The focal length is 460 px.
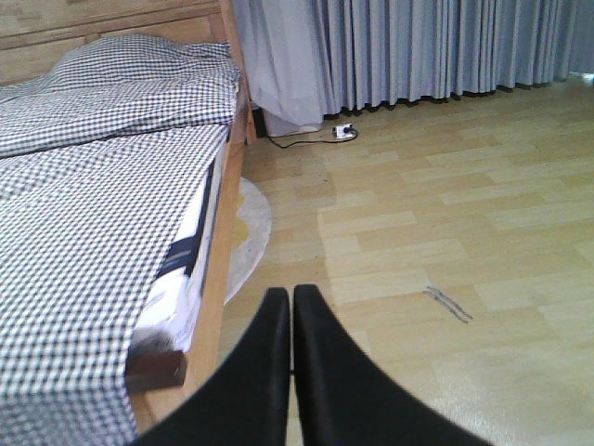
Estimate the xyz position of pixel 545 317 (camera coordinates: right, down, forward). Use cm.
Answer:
(69.8, 30.8, 125.9)

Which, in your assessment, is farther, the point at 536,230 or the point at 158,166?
the point at 536,230

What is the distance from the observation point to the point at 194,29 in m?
2.544

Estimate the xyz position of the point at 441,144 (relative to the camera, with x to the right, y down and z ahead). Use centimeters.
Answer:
(74.5, -28.5, 223.4)

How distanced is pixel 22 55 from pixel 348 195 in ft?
6.426

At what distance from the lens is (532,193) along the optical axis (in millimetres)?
1760

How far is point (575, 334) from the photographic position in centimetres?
119.6

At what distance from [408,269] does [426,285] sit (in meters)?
0.090

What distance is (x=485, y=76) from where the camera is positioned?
2.582 meters

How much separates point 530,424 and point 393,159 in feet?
4.469

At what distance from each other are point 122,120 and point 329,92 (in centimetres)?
145.8

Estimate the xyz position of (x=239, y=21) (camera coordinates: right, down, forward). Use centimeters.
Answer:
(-26.7, -102.2, 260.0)

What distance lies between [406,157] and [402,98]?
2.254 feet

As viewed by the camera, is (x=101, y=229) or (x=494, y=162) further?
(x=494, y=162)

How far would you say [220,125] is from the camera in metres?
1.403

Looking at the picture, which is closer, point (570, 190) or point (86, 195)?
point (86, 195)

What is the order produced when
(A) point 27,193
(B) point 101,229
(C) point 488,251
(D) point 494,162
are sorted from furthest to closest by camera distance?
(D) point 494,162
(C) point 488,251
(A) point 27,193
(B) point 101,229

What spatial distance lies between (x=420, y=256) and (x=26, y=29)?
92.13 inches

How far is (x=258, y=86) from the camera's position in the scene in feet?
7.694

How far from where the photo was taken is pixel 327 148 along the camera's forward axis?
2400 millimetres

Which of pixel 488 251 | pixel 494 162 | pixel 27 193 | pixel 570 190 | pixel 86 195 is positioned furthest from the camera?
pixel 494 162

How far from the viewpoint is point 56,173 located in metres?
1.503

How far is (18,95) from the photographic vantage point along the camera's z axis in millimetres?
2315
